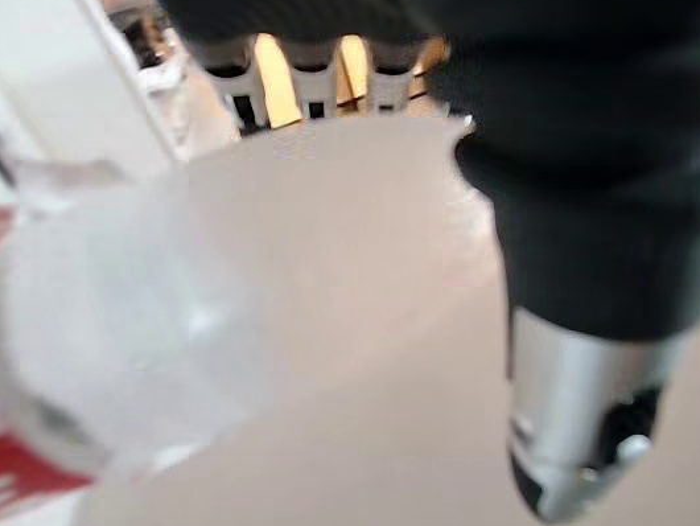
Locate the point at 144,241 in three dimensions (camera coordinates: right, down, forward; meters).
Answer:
(-0.043, -0.004, 0.089)

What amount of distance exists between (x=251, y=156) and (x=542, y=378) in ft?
0.245

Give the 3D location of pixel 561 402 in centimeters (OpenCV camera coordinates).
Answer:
(3.6, 2.4, 6.7)

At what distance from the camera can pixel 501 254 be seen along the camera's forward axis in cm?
6.9

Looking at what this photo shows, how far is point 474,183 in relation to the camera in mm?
63

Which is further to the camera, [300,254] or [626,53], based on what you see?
[300,254]

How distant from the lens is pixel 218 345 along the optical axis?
0.088m

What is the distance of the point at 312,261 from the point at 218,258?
0.020 m

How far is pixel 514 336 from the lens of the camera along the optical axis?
7.2 centimetres

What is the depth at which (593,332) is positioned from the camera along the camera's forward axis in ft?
0.197

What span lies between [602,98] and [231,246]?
2.78 inches

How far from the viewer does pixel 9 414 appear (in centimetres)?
8.5

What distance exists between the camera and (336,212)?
98 mm

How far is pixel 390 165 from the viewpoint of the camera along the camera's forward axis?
101mm

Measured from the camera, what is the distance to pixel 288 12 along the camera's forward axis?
0.073 m

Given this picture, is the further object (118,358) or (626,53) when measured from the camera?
(118,358)

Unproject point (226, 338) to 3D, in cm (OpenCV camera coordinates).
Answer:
(-2.6, 1.6, 8.8)

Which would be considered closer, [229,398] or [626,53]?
[626,53]

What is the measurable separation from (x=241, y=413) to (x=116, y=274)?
4.0cm

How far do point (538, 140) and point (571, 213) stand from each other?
10 millimetres
